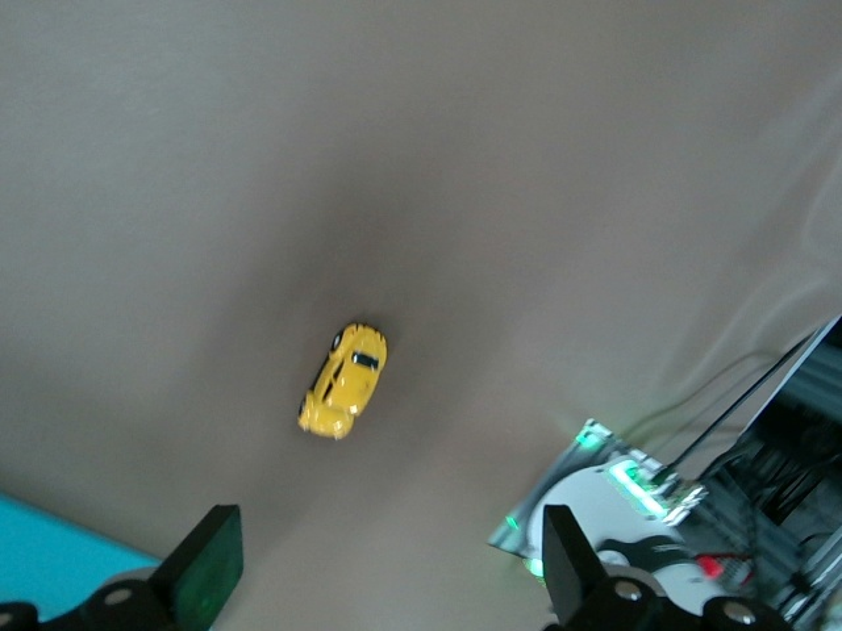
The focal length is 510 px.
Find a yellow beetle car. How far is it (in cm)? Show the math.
Location: (337, 397)
Edge pixels: (318, 434), (372, 327)
Size in pixels = √((372 − 318)² + (434 − 327)²) = 120 px
Physical size ≈ 10.7 cm
Depth = focal length × physical size ÷ size in pixels = 510 × 10.7 ÷ 120 = 45.5 cm
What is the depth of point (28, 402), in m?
0.379
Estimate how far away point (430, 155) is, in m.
0.419
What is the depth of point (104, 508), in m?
0.429
